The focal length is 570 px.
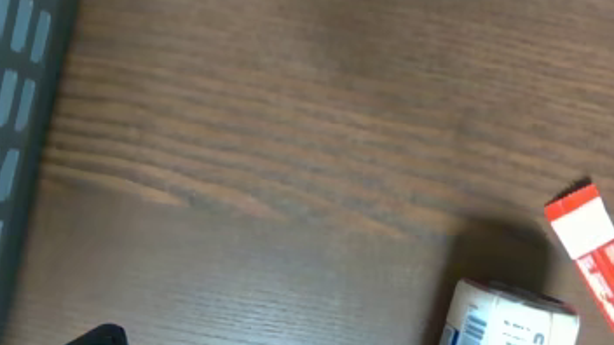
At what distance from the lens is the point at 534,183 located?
0.333 m

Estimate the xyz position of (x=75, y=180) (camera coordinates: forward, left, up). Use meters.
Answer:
(0.349, 0.135, -0.004)

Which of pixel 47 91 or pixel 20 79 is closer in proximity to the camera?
pixel 20 79

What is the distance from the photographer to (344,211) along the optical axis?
1.113 ft

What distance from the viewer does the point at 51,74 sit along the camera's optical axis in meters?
0.331

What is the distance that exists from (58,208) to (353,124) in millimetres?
180

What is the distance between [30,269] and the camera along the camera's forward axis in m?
0.348

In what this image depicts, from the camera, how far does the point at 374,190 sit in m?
0.339

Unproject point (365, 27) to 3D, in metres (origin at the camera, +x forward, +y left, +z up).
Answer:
(0.344, -0.036, 0.089)

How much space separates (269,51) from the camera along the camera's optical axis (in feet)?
1.138

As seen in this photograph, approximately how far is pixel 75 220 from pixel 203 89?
10.7 centimetres

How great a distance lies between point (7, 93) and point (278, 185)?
145 millimetres

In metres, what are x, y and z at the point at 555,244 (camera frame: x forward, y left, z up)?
(0.331, -0.151, -0.044)

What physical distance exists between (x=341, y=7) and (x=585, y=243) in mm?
206

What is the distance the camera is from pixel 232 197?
34.4 centimetres

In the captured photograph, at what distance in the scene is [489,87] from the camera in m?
0.338

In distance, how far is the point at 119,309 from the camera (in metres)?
0.344

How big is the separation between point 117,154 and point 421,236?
18.7 centimetres

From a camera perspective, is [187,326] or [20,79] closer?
[20,79]

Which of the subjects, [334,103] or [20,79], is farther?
[334,103]

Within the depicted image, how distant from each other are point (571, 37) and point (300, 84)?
171 mm
